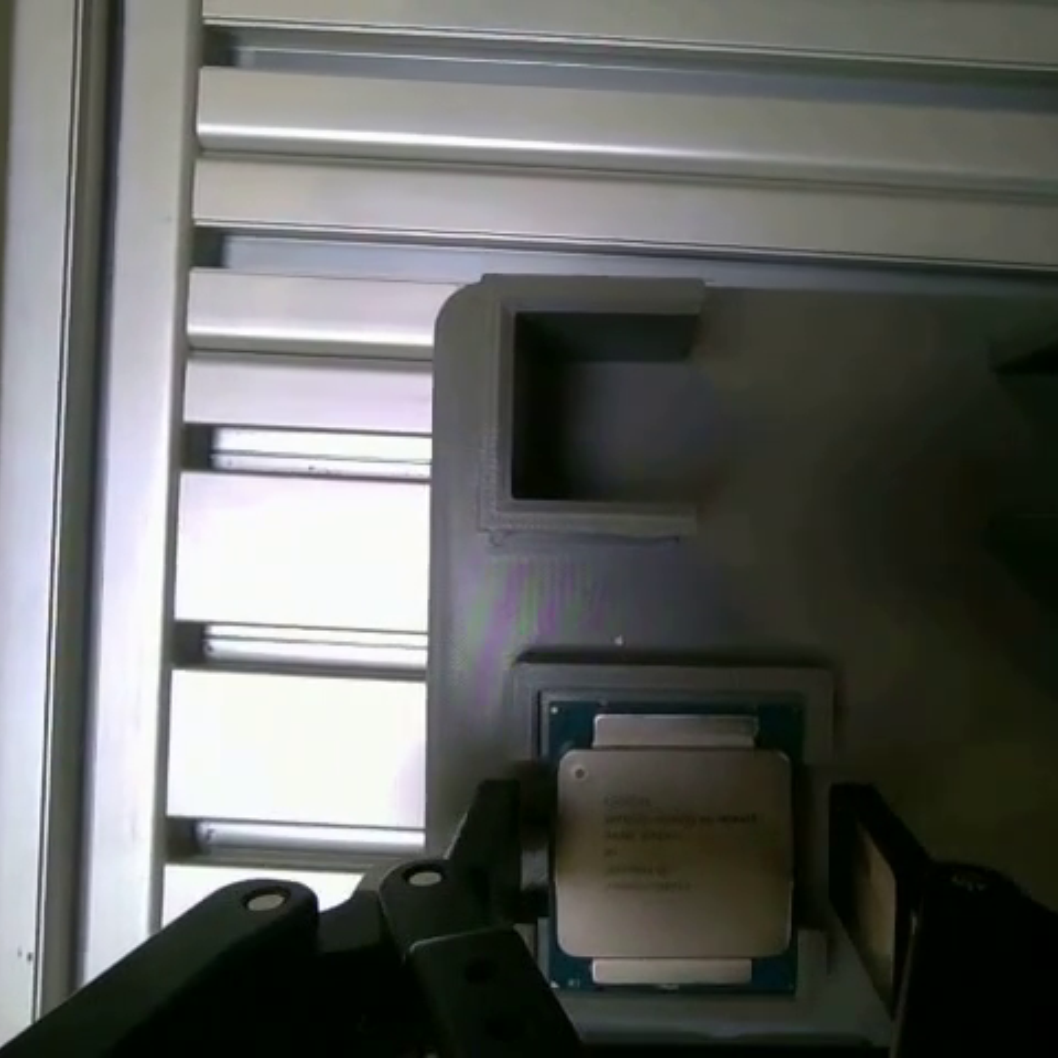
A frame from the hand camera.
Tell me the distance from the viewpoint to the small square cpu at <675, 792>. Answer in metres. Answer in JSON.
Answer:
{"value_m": 0.153}
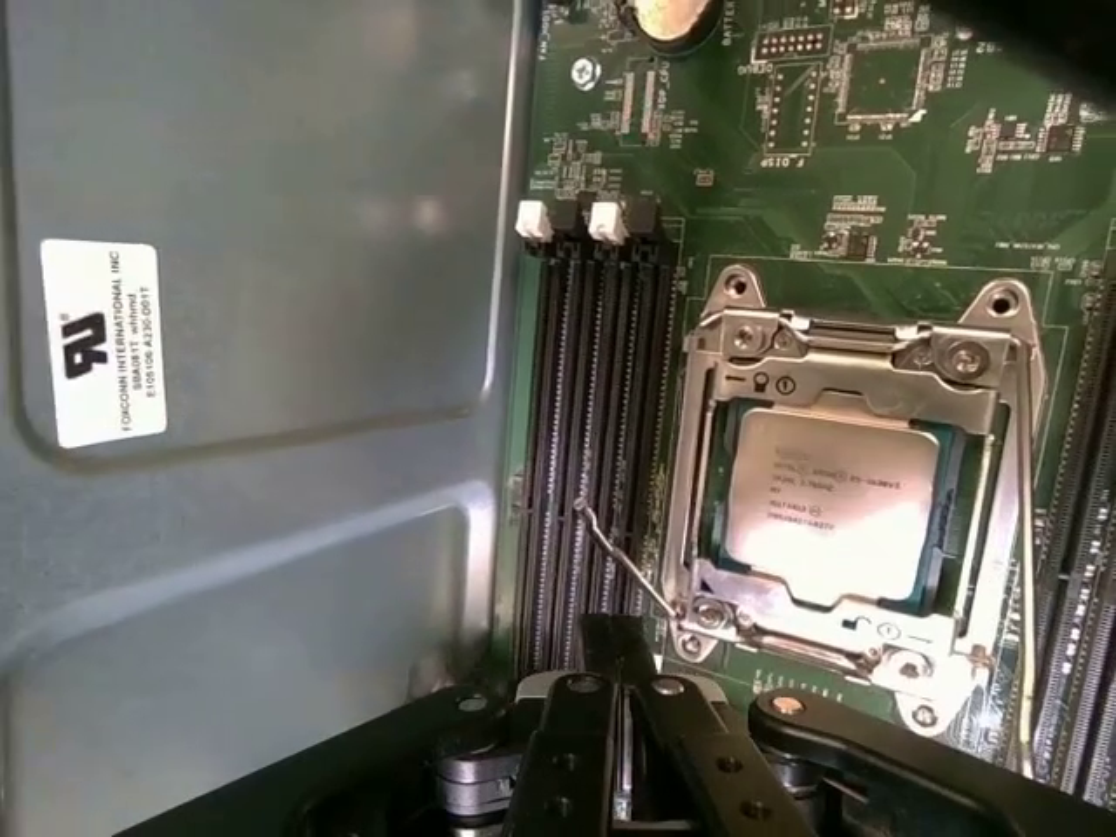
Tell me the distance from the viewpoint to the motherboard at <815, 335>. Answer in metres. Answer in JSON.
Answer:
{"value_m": 0.153}
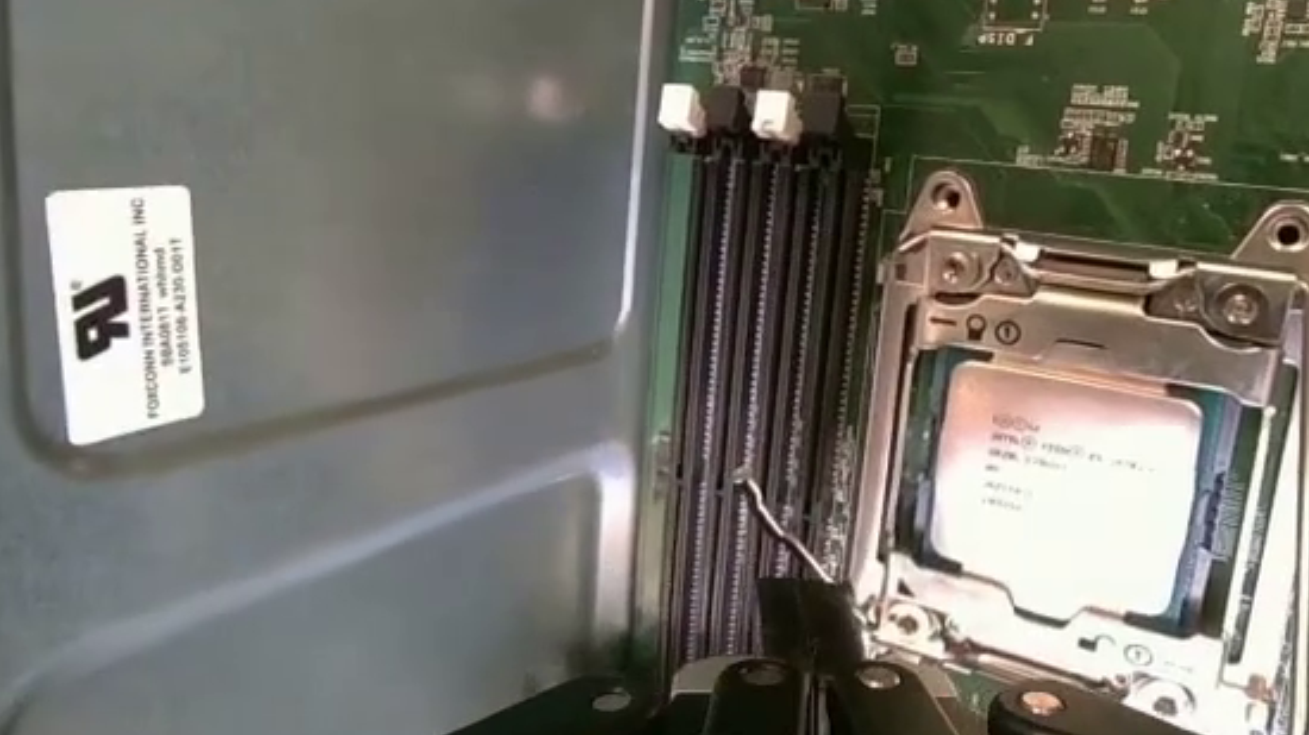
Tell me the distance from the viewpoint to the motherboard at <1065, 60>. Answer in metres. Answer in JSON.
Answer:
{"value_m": 0.161}
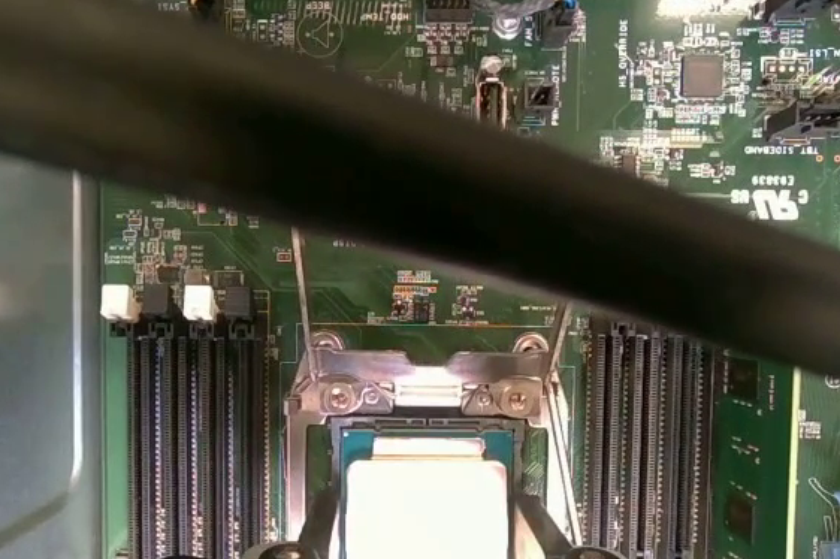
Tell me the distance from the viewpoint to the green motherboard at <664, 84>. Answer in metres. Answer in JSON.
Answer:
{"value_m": 0.156}
